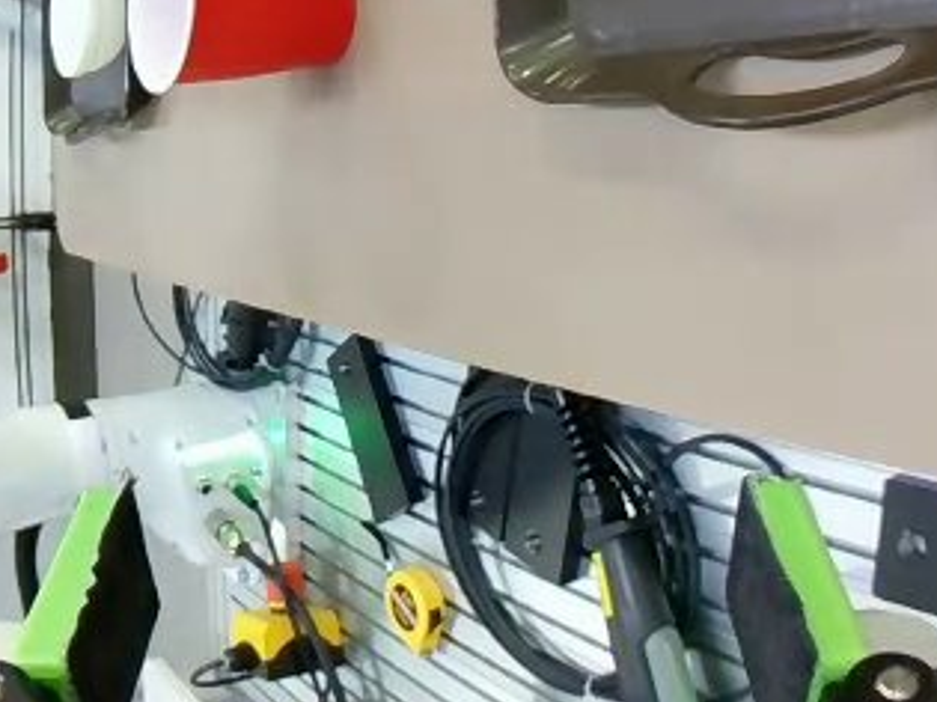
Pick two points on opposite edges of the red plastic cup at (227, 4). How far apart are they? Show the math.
True span ≈ 13.1 cm
Opposite edges: (129, 4), (355, 4)
Apparent span = 355 - 129 = 226 px
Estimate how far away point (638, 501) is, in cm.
60.2
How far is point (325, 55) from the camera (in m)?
0.613
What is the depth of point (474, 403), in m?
0.726
